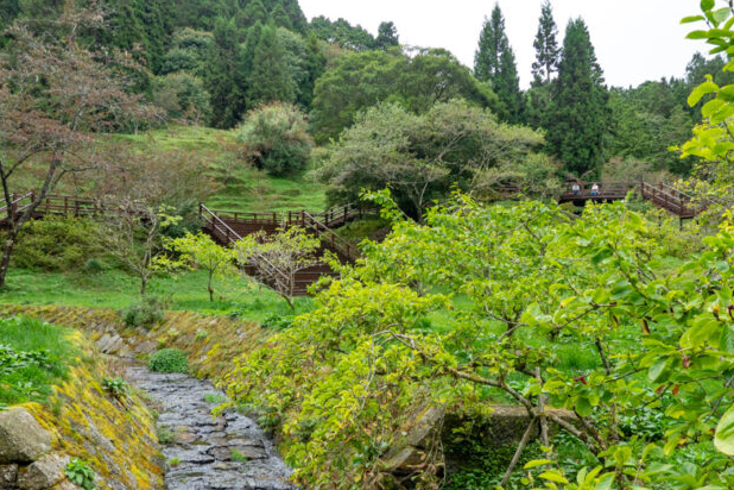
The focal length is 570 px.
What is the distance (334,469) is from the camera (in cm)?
463

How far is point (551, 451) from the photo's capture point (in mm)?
3219

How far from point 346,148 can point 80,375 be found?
1691cm

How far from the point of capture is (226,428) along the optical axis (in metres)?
8.52

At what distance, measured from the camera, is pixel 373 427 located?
388cm

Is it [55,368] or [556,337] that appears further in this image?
[55,368]

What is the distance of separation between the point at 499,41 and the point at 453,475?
43.9 meters

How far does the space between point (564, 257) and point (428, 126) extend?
61.2ft

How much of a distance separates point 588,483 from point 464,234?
3911mm

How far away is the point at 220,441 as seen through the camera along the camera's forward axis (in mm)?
7946

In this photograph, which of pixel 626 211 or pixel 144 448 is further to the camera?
pixel 144 448

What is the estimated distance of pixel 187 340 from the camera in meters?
13.1

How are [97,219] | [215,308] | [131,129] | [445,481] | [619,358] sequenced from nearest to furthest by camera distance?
[619,358]
[445,481]
[215,308]
[97,219]
[131,129]

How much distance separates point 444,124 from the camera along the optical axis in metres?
22.6

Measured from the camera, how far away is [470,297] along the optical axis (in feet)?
16.9

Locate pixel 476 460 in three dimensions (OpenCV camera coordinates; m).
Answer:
(1.00, 1.95, 5.03)

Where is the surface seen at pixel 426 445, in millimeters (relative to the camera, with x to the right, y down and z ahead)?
(545, 1793, 4995)

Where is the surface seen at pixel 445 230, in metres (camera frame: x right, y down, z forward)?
(0.80, -0.14, 5.66)

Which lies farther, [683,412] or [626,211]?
[626,211]

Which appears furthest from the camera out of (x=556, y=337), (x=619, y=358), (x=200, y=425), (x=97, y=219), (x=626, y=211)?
(x=97, y=219)

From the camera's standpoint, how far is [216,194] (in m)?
35.0

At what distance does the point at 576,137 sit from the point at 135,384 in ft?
100

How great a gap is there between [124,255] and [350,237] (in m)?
9.61
